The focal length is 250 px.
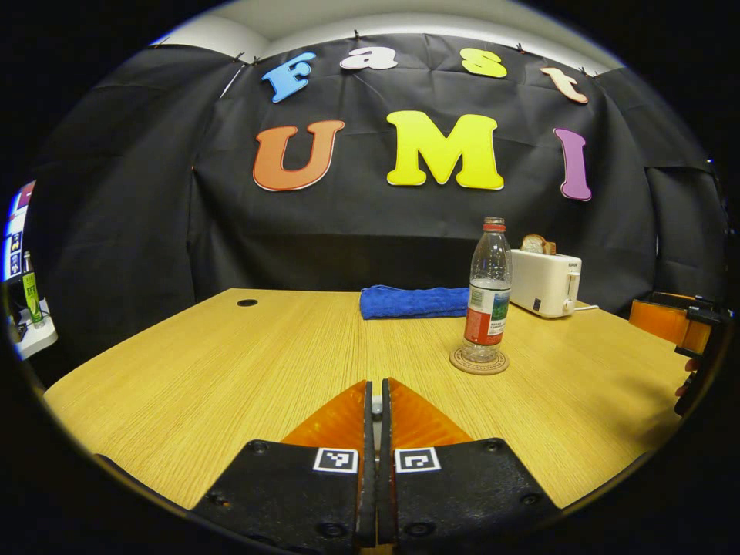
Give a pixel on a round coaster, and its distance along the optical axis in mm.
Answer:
(479, 368), 270 mm

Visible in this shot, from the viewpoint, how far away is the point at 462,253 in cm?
64.6

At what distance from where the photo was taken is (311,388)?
0.784 feet

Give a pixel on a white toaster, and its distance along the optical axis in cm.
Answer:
(544, 281), 43.9 cm

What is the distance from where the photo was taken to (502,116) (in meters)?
0.556

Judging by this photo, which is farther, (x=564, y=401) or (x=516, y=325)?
(x=516, y=325)

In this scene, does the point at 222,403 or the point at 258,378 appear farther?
the point at 258,378

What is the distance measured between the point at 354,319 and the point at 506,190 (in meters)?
0.588

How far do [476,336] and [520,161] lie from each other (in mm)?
655

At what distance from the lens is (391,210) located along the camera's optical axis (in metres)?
0.650

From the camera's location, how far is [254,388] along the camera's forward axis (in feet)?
0.735

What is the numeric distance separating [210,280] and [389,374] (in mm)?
751

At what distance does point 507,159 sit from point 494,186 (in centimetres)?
12.1

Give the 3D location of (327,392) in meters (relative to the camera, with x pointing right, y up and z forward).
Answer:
(-0.047, -0.138, 0.232)

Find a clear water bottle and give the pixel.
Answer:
(488, 297)

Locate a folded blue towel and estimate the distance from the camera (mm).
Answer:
(414, 301), 541 mm

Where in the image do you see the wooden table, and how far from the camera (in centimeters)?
(236, 370), 25.3 centimeters

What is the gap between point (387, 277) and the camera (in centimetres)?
68.2

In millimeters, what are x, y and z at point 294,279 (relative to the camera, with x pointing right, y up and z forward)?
(-223, -6, 707)

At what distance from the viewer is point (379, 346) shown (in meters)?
0.356

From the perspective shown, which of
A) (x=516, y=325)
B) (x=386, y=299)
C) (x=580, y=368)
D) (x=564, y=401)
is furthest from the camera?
(x=386, y=299)

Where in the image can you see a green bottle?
[31, 297]

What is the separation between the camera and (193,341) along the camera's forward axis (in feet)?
1.005
